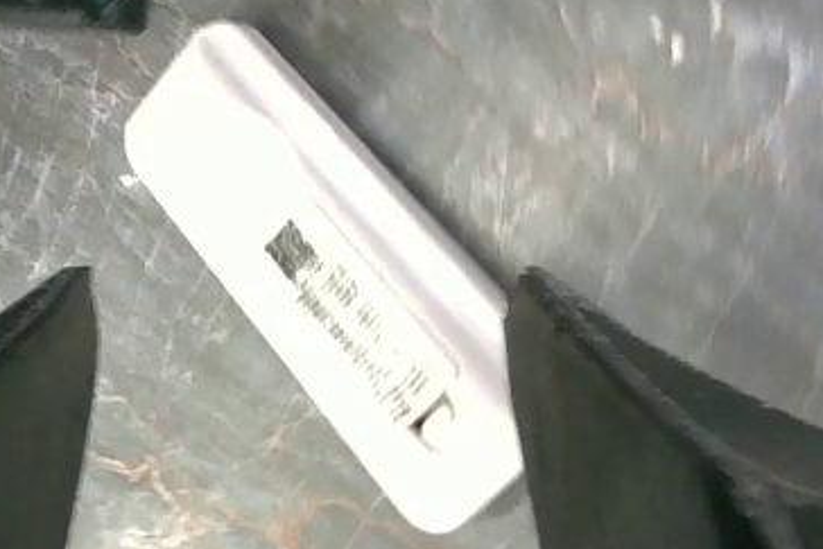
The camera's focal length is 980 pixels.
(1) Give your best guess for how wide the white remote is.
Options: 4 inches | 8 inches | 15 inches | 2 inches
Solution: 2 inches
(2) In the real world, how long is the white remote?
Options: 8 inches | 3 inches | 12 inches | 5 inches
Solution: 5 inches
